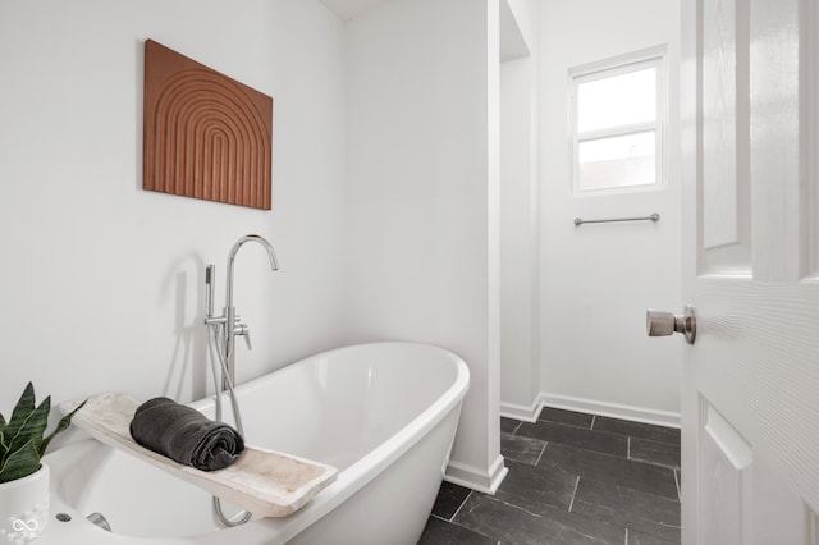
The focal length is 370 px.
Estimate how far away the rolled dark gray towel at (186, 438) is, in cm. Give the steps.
Edges: (134, 412), (238, 458)
True size ≈ 24.8 cm
Size in the image = sqrt((238 - 134)^2 + (458 - 412)^2) = 114 px
Distance from the camera = focal length * true size / size in the image = 370 * 24.8 / 114 = 80.5 cm
